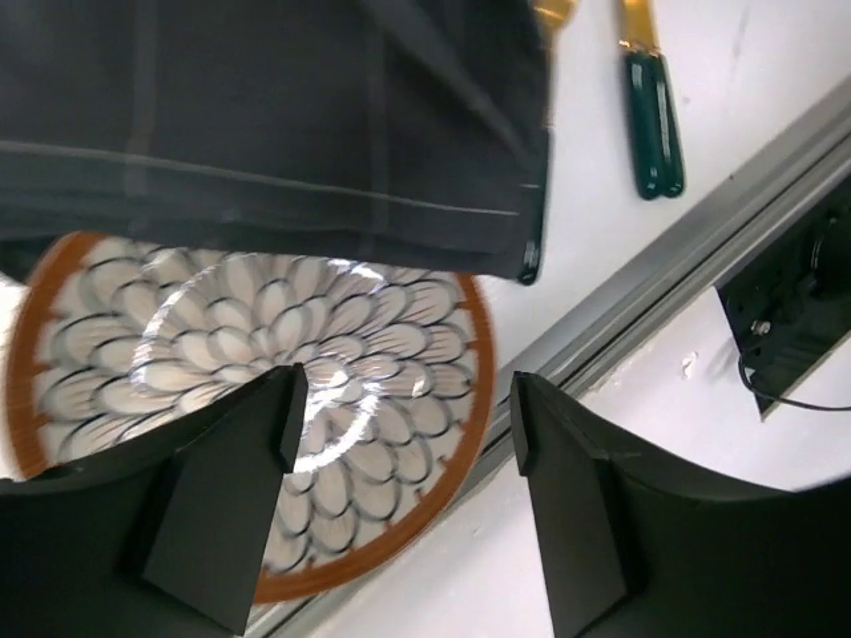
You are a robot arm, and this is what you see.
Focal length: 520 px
To line up with the plate located at (x=246, y=326), the gripper must shift left.
Relative to the end effector, the metal rail located at (x=692, y=226) falls on the right.
